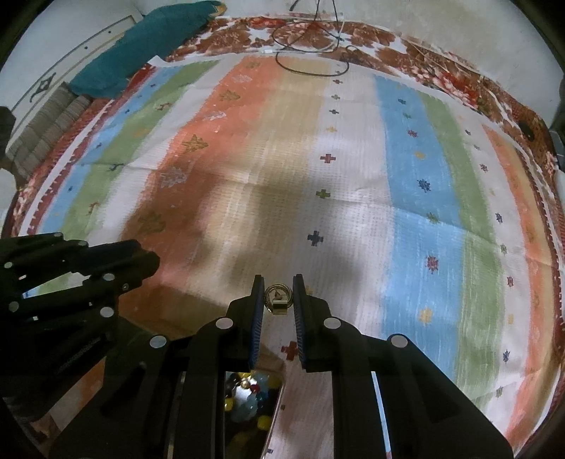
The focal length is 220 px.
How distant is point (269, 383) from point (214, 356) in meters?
0.134

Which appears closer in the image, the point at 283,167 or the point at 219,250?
the point at 219,250

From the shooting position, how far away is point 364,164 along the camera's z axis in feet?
0.854

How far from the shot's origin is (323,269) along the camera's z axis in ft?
0.679

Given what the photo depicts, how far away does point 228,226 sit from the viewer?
228 mm

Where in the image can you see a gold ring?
(278,298)

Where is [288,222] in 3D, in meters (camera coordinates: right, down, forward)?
(0.007, -0.010, 0.229)

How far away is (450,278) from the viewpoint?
19.5 centimetres

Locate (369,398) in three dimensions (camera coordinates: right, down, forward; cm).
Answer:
(2.4, 4.6, 4.3)

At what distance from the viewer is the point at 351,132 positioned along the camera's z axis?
28.7cm

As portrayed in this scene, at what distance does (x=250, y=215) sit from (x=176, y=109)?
0.283 m

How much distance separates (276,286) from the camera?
12.6 centimetres

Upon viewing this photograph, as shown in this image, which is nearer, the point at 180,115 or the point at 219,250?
the point at 219,250

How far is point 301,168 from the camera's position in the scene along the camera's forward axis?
0.258 meters

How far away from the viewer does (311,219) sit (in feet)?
0.754

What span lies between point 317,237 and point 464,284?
20.0 centimetres

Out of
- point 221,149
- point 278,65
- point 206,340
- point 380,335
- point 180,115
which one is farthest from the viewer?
point 278,65

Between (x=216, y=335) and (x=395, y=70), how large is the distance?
0.673 metres
